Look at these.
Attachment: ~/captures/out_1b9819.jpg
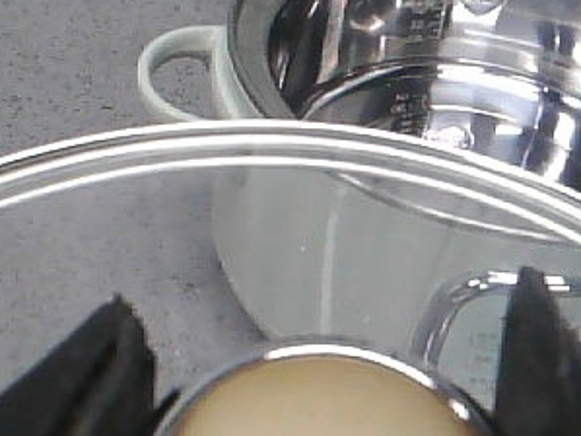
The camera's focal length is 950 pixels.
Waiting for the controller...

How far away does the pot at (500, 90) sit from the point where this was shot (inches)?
19.1 inches
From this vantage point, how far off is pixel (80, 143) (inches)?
7.6 inches
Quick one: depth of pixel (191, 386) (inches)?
4.2 inches
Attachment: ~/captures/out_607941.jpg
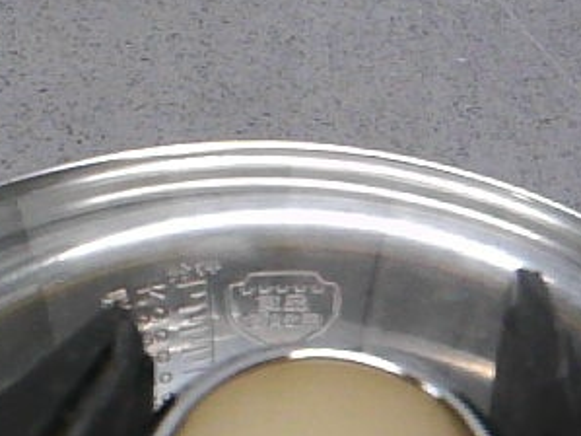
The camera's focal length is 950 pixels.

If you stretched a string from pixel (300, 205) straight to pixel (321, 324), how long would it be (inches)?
1.1 inches
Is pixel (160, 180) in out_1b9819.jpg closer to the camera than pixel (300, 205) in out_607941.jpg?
No
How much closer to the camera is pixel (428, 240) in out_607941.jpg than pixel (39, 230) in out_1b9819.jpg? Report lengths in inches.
10.3 inches
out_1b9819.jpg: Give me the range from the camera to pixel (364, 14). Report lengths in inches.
18.1 inches
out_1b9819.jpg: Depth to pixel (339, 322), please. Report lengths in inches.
13.9 inches
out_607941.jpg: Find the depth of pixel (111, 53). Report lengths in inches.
18.2 inches
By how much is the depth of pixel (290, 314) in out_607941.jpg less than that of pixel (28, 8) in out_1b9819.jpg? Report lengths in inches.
15.6 inches
